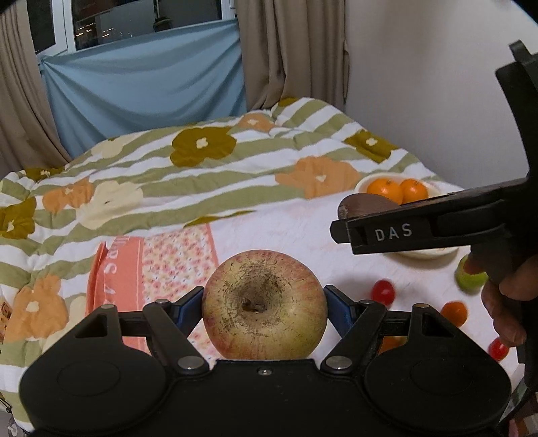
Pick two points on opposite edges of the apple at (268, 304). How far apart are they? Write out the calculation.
True span: about 6.4 cm
Edges: (201, 304), (326, 304)
Span in the image = 326 - 201 = 125 px
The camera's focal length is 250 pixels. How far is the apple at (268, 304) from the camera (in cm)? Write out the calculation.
Depth = focal length * true span / span in the image = 250 * 6.4 / 125 = 12.8 cm
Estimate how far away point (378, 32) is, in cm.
87.7
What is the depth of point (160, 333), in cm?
7.5
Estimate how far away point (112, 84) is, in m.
1.00
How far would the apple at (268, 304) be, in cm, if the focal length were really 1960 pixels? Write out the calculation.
Depth = focal length * true span / span in the image = 1960 * 6.4 / 125 = 100.4 cm
